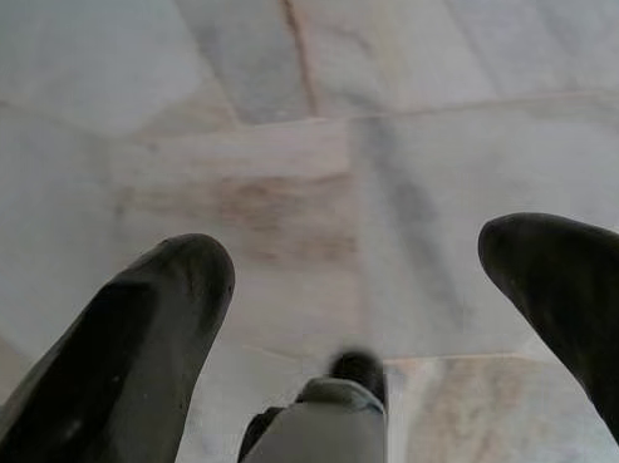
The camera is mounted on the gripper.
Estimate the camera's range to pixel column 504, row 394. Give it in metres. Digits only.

0.608

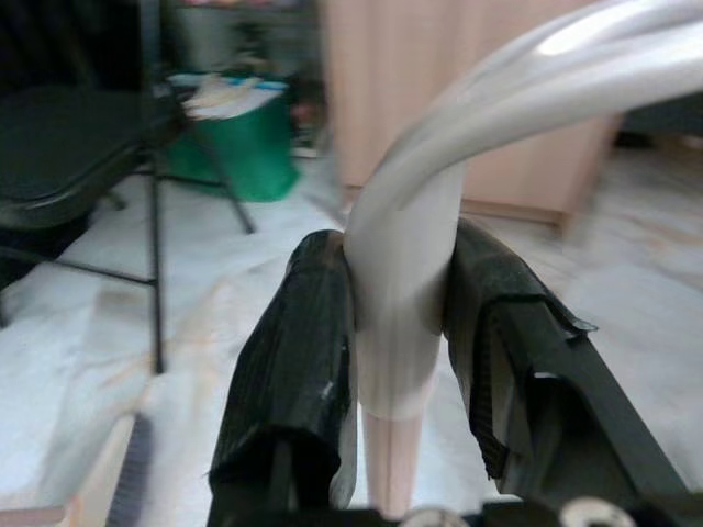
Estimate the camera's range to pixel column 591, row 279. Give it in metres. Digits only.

0.990

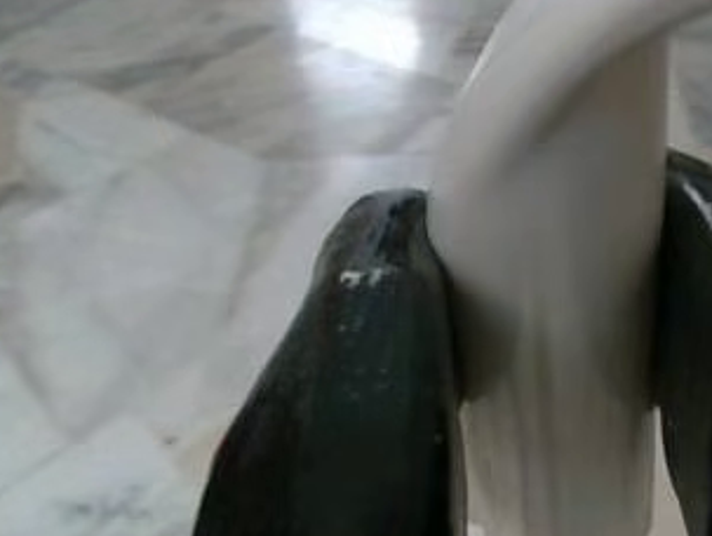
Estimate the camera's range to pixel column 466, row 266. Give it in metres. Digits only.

0.080

